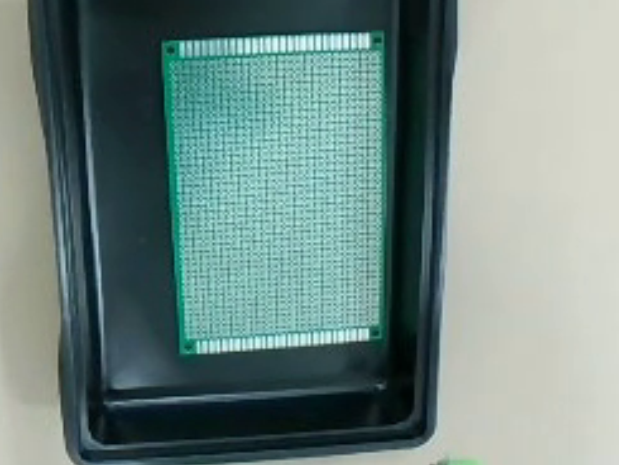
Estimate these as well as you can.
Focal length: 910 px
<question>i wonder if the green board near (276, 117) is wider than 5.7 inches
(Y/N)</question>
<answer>N.</answer>
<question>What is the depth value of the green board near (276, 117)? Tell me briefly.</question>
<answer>Looks like 12.6 inches.</answer>
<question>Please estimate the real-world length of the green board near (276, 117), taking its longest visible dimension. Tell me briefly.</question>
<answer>About 4.7 inches.</answer>
